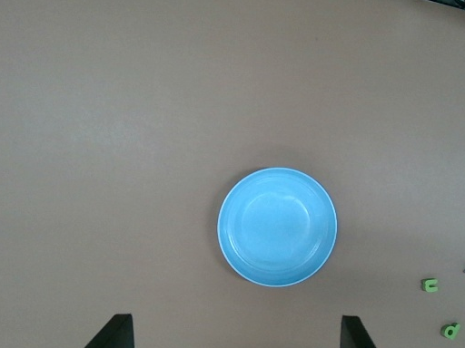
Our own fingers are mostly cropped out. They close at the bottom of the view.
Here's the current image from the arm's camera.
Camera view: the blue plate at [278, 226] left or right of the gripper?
From what I can see, right.
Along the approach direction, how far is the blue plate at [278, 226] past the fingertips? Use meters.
0.441 m.
